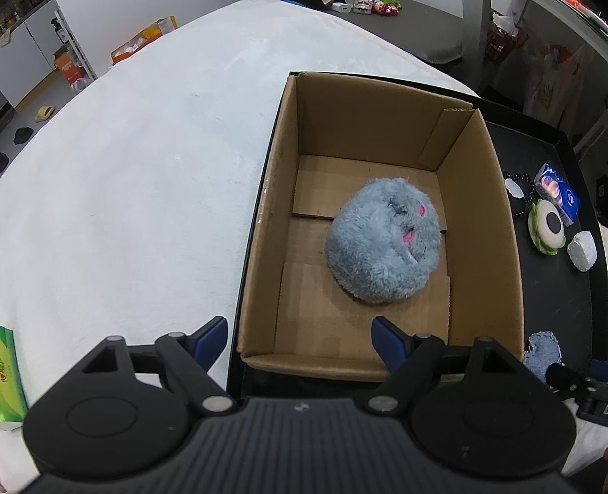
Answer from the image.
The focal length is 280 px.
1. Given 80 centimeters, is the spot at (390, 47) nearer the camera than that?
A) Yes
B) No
A
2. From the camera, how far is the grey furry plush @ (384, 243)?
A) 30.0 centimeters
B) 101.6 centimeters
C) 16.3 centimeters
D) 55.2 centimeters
C
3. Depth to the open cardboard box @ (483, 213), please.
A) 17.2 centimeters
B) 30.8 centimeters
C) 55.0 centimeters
A
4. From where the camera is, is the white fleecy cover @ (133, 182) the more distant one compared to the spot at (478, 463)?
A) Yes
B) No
A
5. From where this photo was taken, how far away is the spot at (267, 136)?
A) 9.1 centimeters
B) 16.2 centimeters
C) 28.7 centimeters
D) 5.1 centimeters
C
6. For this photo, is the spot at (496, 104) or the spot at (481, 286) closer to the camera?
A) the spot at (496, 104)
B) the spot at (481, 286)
B
